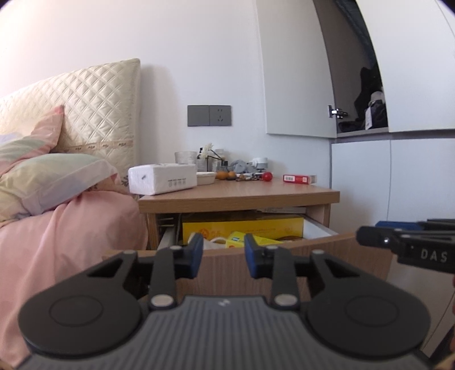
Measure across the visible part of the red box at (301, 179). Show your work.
Physical size ≈ 9.6 cm
Endpoints: (282, 179), (316, 180)
Size in pixels = √((316 − 282)² + (180 − 179)²) = 34 px
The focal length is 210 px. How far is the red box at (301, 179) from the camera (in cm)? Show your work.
Distance = focal length × physical size ÷ size in pixels = 210 × 9.6 ÷ 34 = 59.3 cm
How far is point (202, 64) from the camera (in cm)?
75.2
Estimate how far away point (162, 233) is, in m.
0.415
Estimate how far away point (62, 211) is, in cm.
29.2
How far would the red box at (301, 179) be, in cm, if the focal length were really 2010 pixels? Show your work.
Distance = focal length × physical size ÷ size in pixels = 2010 × 9.6 ÷ 34 = 567.5 cm
